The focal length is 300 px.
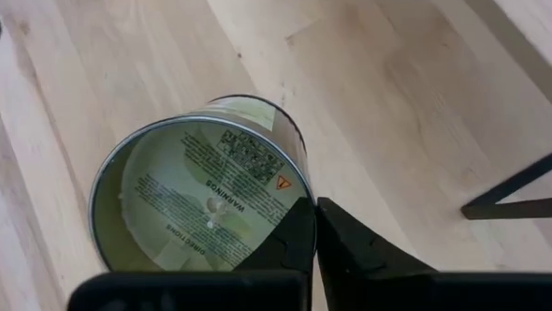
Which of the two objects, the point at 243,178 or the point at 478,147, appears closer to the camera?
the point at 243,178

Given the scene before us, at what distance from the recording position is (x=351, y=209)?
25.5 cm

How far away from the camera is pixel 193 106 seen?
11.32 inches

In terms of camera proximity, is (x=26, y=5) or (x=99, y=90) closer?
(x=99, y=90)

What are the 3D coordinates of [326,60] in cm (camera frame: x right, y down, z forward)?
(4.7, -8.9, 28.4)

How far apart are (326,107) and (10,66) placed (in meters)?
0.325

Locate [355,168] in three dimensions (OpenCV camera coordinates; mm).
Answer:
(69, 11, 262)

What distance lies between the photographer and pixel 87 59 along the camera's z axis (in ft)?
1.014

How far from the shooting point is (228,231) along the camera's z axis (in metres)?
0.120

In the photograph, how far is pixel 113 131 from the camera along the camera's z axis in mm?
290

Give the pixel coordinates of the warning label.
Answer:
(299, 195)

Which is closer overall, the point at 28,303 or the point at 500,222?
the point at 500,222

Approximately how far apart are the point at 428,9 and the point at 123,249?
1.041 ft

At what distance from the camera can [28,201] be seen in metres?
0.283

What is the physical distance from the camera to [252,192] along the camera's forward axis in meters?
0.117

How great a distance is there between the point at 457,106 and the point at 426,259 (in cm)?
13.5

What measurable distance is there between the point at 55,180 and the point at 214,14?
22.0 cm

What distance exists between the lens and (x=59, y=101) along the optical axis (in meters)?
0.302
